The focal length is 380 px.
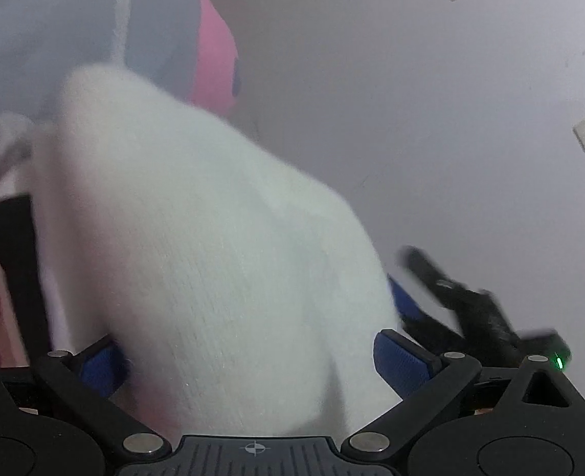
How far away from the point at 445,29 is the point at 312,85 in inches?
18.38

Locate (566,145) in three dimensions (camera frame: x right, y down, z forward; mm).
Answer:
(818, -272, 893)

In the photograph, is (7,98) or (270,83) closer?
(7,98)

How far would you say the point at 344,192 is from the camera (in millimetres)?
1104

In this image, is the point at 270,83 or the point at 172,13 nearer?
the point at 172,13

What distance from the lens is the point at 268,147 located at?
1.180m

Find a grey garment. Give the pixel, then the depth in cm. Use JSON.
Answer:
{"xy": [15, 23], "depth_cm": 13.5}

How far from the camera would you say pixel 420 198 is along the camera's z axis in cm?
103.7

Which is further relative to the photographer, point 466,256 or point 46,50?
point 466,256

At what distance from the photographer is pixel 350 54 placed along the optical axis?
1080mm

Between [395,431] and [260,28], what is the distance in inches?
53.04

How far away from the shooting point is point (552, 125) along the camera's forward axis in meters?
0.905

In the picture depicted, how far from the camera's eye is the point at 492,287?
98.4 centimetres

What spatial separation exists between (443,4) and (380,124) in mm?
472

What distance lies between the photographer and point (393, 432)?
6.2 centimetres

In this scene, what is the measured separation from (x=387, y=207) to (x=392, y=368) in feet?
3.220

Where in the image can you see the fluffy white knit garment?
(215, 274)

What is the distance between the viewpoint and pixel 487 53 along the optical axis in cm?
95.2

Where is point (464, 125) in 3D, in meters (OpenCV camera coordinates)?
(0.497, -0.320, 0.990)
